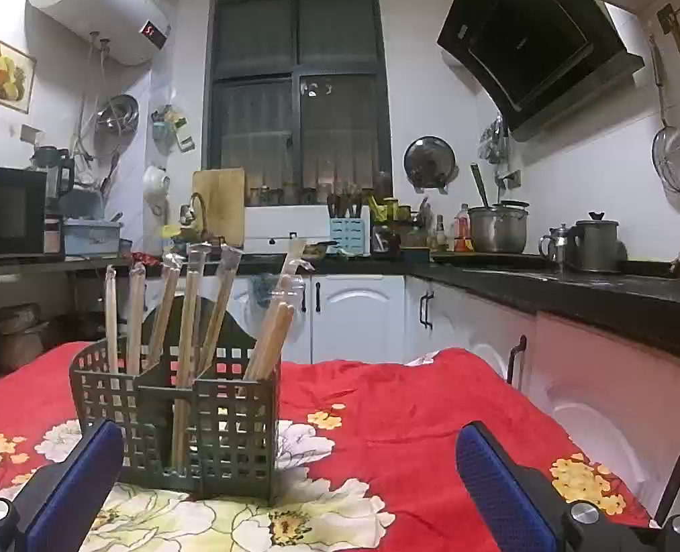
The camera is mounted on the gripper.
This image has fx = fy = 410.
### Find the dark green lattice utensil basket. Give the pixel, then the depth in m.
(x=186, y=428), 0.29 meters

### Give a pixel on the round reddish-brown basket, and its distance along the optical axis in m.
Not in view.

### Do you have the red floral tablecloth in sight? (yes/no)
Yes.

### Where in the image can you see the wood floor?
No wood floor in this image.

